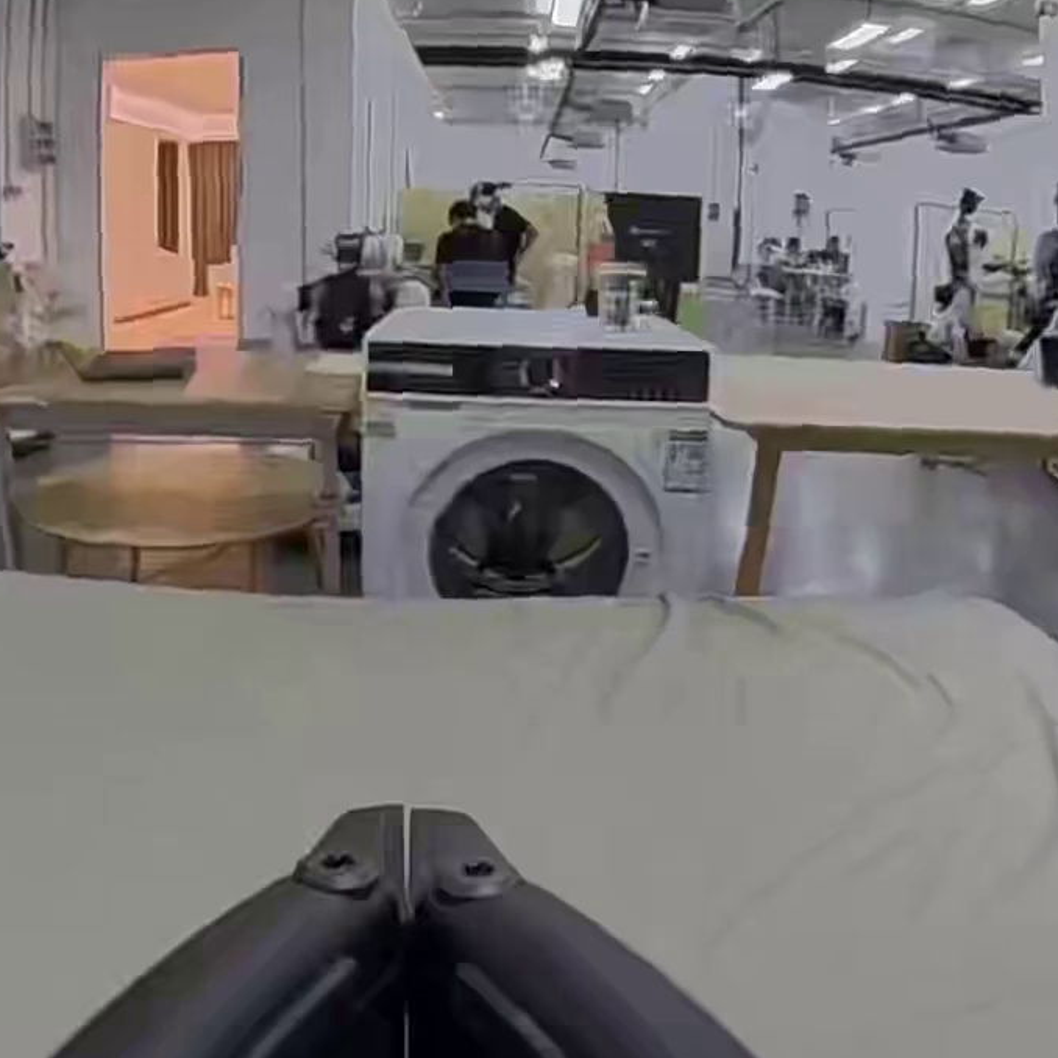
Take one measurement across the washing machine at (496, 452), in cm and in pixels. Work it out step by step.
Real size ≈ 59.1 cm
Edges: (362, 452), (717, 452)
Apparent size = 717 − 362 = 355 px
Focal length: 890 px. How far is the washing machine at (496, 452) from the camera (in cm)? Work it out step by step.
Depth = focal length × real size ÷ apparent size = 890 × 59.1 ÷ 355 = 148.2 cm
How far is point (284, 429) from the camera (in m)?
1.568
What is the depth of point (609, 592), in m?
1.544
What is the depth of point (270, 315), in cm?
643.5
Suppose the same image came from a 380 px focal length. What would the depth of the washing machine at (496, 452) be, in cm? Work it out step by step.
Depth = focal length × real size ÷ apparent size = 380 × 59.1 ÷ 355 = 63.3 cm
